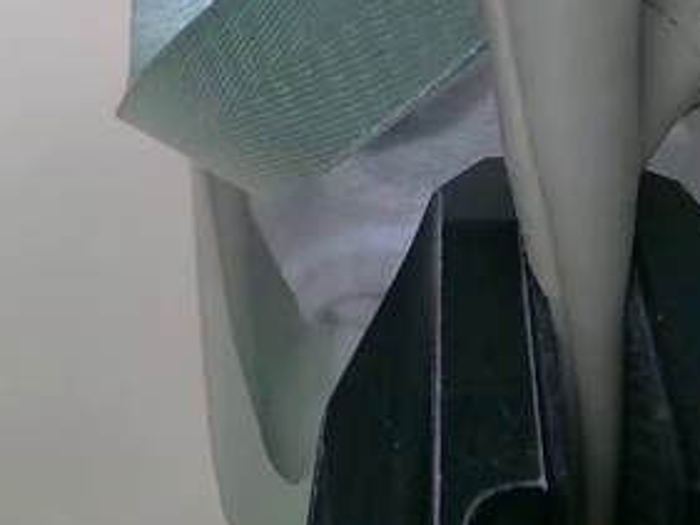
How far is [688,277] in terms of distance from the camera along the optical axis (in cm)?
6.6

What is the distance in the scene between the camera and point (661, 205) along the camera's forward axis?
7.2cm

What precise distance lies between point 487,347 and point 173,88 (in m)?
0.070

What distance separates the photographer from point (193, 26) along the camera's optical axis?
0.114 m

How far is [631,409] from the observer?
65 mm

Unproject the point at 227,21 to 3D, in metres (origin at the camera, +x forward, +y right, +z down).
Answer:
(0.111, -0.014, -0.027)

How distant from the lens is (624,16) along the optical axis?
67 millimetres

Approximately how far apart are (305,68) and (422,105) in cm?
2.0

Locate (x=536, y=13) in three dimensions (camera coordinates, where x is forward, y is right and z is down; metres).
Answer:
(0.067, 0.013, -0.017)

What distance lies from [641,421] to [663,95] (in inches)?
1.05

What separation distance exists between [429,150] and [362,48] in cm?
2.2

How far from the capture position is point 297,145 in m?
0.121

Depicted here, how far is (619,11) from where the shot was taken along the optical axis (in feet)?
0.218

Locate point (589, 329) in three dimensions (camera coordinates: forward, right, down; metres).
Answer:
(0.066, 0.016, 0.005)

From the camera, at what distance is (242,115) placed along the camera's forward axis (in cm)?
12.0

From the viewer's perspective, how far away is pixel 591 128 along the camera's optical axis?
0.066 m

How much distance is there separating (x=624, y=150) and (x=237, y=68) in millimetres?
59
